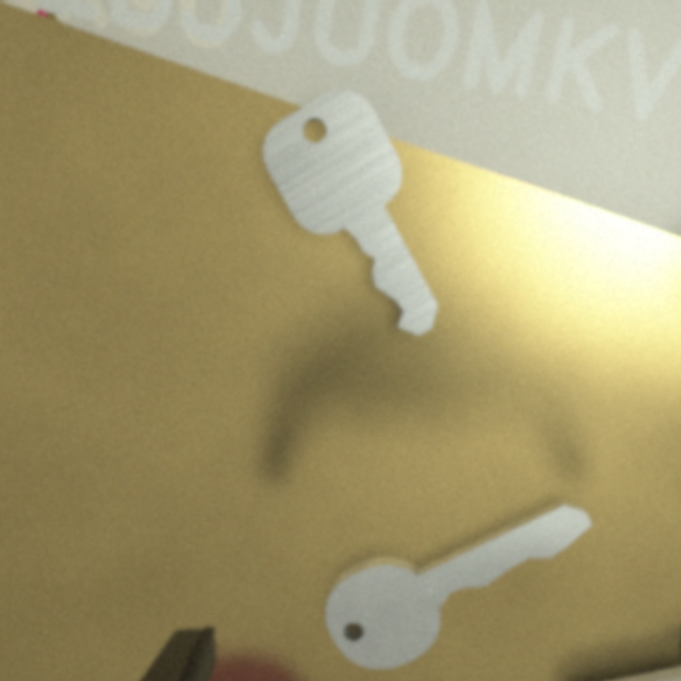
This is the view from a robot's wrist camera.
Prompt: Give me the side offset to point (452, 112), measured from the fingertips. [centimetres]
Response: right: 0.3 centimetres

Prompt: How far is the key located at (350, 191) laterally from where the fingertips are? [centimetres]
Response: left: 1.5 centimetres

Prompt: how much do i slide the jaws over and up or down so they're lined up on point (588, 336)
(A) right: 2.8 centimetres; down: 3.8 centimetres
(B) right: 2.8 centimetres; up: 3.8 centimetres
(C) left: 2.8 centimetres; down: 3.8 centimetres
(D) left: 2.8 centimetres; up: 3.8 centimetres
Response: (B) right: 2.8 centimetres; up: 3.8 centimetres

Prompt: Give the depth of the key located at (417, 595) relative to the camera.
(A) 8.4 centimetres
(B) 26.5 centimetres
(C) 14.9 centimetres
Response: (C) 14.9 centimetres

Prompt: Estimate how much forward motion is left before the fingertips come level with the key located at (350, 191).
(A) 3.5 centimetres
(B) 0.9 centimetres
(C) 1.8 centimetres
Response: (A) 3.5 centimetres

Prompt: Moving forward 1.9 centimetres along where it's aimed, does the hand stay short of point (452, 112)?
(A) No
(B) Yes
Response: (B) Yes

